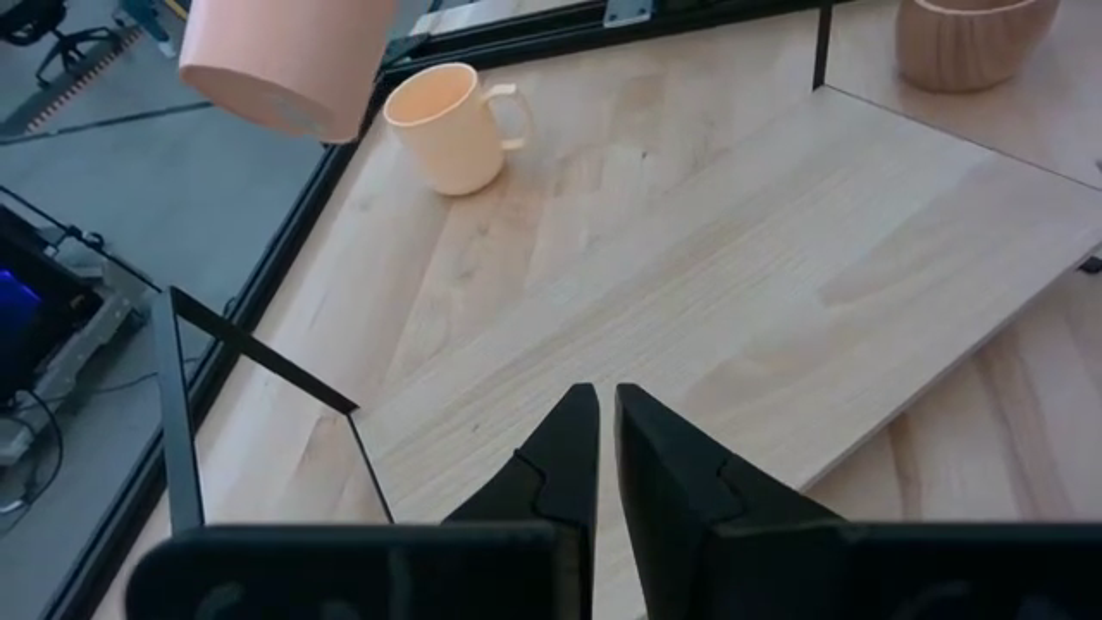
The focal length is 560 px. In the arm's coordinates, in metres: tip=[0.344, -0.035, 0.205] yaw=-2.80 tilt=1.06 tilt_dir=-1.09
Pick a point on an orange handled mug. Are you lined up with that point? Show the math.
Orange handled mug: pixel (451, 124)
Going straight down, the gripper lands: below the picture
Gap right in the picture ≈ -0.131 m
Gap up in the picture ≈ 0.355 m
Picture right, in the arm's axes = (cos(yaw), sin(yaw)) = (cos(-2.80), sin(-2.80)) = (-0.942, -0.335)
Picture up, in the arm's axes = (-sin(yaw), cos(yaw)) = (0.335, -0.942)
Move = gap right · picture right + gap up · picture up = -0.131 · (-0.942, -0.335) + 0.355 · (0.335, -0.942) = (0.242, -0.291) m
Target = tip + move = (0.344, -0.035) + (0.242, -0.291) = (0.586, -0.326) m
Distance to move = √(0.242² + (-0.291)²) = 0.378 m
Lined up (within 0.02 m)? 0.378 ≥ 0.02, so no
